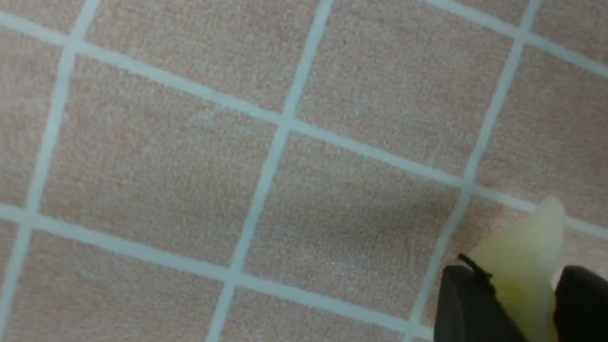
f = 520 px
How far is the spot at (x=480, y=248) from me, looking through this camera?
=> About 13.4 centimetres.
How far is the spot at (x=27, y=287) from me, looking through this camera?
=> About 12.4 centimetres.
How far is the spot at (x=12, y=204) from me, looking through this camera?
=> About 12.2 centimetres.
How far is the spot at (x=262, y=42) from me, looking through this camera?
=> About 12.4 centimetres.
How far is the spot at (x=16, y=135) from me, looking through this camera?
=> About 12.0 centimetres.
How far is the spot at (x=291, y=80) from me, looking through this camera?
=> About 12.6 centimetres.
